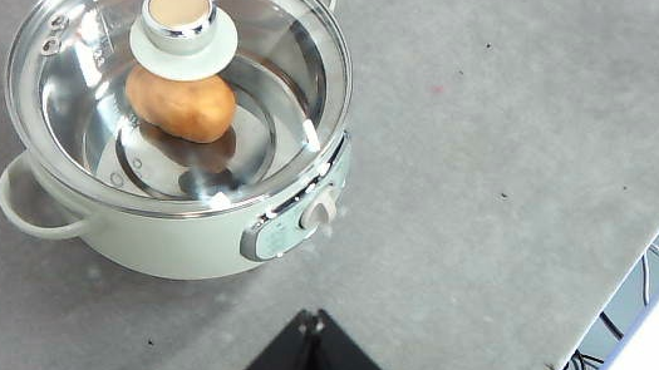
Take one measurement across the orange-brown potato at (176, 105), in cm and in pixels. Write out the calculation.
Real span ≈ 8.6 cm
Endpoints: (128, 99), (233, 113)
Apparent span = √((233 − 128)² + (113 − 99)²) = 106 px
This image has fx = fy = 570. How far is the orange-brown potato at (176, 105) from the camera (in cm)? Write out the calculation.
Distance = focal length × real span ÷ apparent span = 570 × 8.6 ÷ 106 = 46.2 cm
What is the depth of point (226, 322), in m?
0.47
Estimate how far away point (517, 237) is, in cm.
52.9
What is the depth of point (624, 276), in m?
0.52
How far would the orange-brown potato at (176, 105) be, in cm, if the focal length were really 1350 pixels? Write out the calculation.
Distance = focal length × real span ÷ apparent span = 1350 × 8.6 ÷ 106 = 109.5 cm
